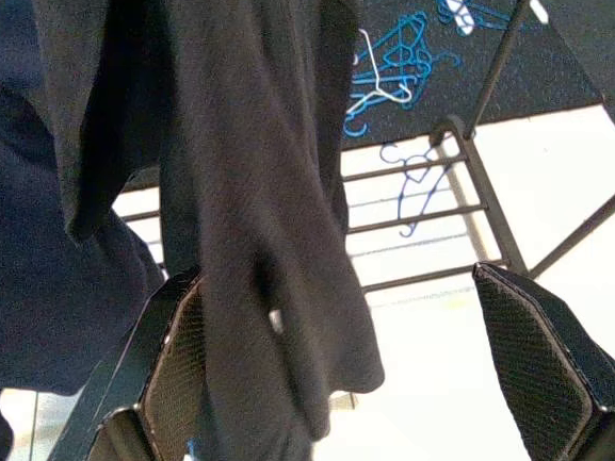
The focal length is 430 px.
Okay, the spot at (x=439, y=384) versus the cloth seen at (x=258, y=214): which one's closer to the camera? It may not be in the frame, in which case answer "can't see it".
the cloth seen at (x=258, y=214)
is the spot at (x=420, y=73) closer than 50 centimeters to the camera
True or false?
false
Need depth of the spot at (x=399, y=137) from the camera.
97.4 centimeters
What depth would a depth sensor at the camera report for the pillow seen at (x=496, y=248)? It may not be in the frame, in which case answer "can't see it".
can't see it
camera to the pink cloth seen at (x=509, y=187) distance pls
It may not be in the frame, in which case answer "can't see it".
can't see it
